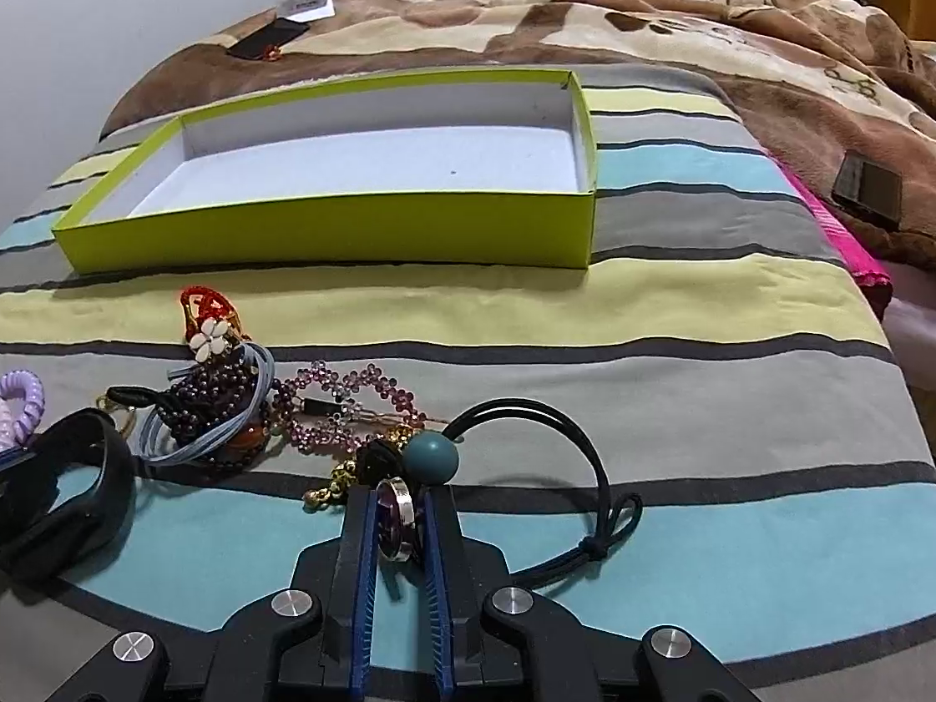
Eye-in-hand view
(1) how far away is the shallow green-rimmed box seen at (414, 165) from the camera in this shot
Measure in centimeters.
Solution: 25.4 cm
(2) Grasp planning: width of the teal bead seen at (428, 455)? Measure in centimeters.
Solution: 1.3 cm
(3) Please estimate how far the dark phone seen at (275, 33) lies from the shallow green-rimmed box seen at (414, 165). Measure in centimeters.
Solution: 78.5 cm
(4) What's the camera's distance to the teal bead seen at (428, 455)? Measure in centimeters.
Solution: 11.6 cm
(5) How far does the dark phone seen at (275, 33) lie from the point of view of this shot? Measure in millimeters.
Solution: 788 mm
